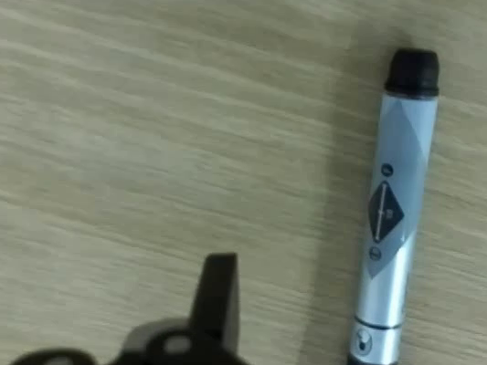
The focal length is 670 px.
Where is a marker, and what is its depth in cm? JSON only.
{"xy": [413, 81], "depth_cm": 18.6}
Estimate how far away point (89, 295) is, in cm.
21.7
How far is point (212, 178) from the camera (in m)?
0.21
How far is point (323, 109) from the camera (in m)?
0.20
